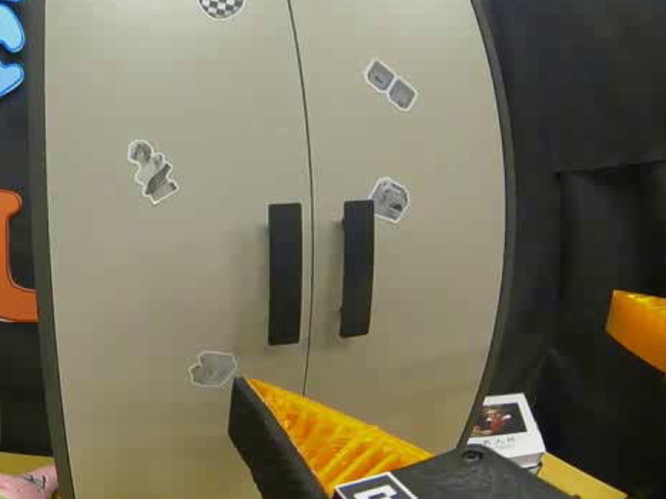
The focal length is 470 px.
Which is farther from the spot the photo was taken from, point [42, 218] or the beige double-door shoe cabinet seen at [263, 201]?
The beige double-door shoe cabinet seen at [263, 201], it's more distant.
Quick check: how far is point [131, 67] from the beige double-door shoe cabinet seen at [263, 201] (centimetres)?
Approximately 19.1 centimetres.
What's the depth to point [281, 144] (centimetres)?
Roughly 42.8 centimetres from the viewpoint.
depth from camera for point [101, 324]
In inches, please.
It's roughly 15.0 inches from the lens.
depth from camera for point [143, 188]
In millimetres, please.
379 millimetres, roughly.
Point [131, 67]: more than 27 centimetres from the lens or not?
Yes.
